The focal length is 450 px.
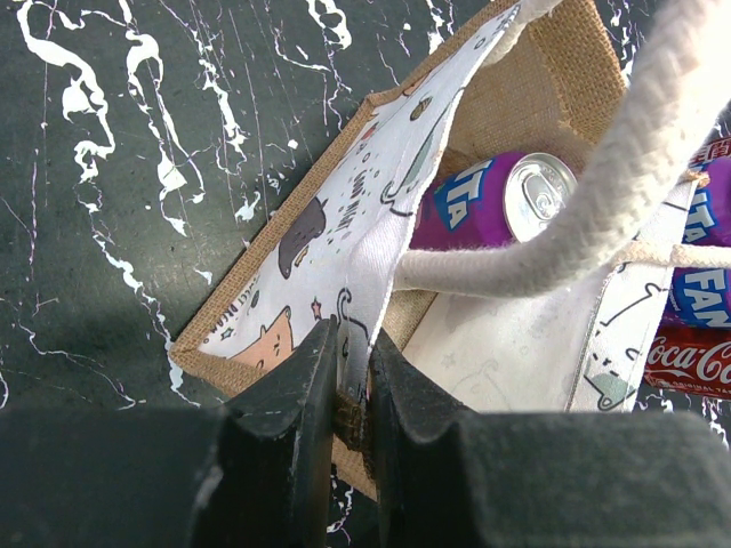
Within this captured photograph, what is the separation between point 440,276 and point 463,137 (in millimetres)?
189

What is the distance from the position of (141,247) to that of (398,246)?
0.18m

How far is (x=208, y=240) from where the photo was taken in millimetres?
269

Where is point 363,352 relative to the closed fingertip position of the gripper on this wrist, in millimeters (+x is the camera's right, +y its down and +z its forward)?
(4, 2, -24)

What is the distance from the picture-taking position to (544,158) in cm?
22.9

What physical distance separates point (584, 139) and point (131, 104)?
0.25 meters

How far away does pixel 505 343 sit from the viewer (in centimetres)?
24.8

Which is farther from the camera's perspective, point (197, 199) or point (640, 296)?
point (197, 199)

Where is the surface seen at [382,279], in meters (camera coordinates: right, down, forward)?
(0.007, 0.001, 0.127)

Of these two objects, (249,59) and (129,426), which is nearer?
(129,426)

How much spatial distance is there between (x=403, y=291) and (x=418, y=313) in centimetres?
1.9

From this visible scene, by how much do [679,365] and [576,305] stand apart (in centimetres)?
22.6

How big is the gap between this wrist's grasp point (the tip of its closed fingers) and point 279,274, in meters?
0.09

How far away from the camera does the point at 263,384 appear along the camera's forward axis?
0.09 meters

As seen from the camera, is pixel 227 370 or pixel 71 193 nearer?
pixel 227 370

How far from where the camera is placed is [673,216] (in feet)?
0.71

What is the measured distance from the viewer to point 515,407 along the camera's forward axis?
0.23 meters

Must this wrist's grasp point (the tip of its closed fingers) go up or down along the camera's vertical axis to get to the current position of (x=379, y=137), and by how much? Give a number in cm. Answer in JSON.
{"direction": "up", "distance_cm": 8.6}

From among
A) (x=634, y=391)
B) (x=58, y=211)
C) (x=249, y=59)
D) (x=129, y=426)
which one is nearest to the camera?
(x=129, y=426)

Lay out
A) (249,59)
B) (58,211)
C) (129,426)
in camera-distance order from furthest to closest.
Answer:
(249,59), (58,211), (129,426)

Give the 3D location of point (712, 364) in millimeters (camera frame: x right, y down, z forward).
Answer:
(281, 69, 350)

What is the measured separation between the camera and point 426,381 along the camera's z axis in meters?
0.10

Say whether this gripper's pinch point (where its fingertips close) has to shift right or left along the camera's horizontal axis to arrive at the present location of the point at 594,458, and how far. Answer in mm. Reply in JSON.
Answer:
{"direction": "right", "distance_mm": 18}

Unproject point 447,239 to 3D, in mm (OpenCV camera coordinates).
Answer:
(51, -22, 255)

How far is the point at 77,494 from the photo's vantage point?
29 mm

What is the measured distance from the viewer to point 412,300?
31.0 cm

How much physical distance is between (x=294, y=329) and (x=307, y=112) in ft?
0.58
